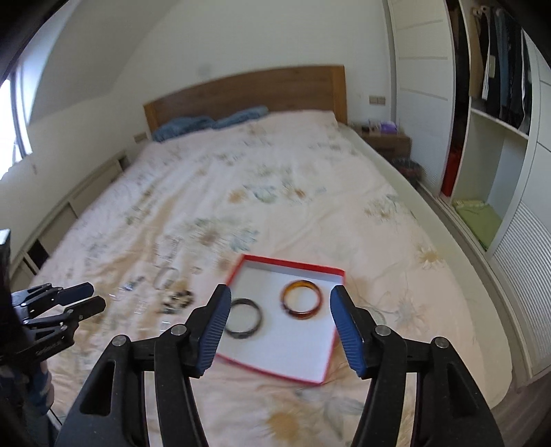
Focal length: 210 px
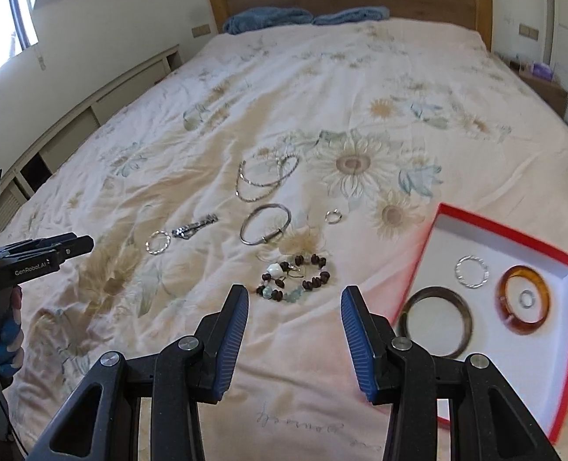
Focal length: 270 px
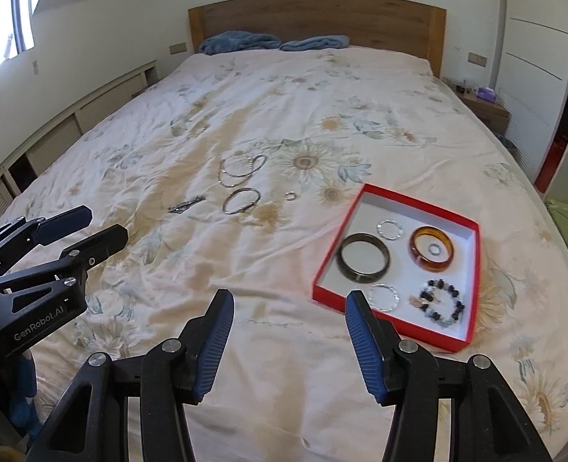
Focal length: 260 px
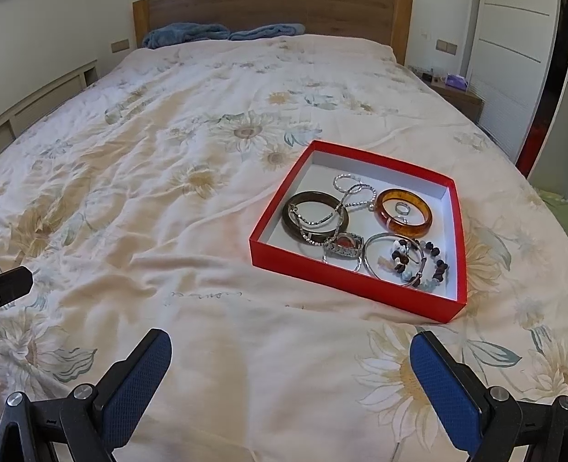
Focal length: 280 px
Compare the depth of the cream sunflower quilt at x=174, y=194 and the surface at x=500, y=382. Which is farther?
The cream sunflower quilt at x=174, y=194, by depth.
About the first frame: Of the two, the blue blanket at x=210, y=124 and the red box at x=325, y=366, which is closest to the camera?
Going with the red box.
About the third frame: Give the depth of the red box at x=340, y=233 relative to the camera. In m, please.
Roughly 0.35 m.
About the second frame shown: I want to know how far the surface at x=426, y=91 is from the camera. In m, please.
About 0.51 m.
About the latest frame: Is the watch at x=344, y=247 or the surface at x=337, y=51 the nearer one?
The watch at x=344, y=247 is nearer.
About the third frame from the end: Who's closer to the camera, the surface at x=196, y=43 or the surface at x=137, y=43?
The surface at x=137, y=43 sits closer.
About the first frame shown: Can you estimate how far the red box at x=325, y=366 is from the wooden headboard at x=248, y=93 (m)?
They're about 1.88 m apart.
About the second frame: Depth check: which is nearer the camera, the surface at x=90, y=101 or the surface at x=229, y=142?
Looks like the surface at x=229, y=142.
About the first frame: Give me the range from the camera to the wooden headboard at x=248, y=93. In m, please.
Estimated at 1.49 m.
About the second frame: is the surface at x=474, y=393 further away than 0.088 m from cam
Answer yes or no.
no
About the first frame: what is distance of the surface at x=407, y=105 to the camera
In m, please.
Maybe 1.30 m.
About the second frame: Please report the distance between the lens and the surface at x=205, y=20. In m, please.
The camera is 1.53 m from the surface at x=205, y=20.
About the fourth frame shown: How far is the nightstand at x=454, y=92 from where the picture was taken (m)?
I'd say 1.36 m.
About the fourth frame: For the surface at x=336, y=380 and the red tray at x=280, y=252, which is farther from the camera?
That's the red tray at x=280, y=252.
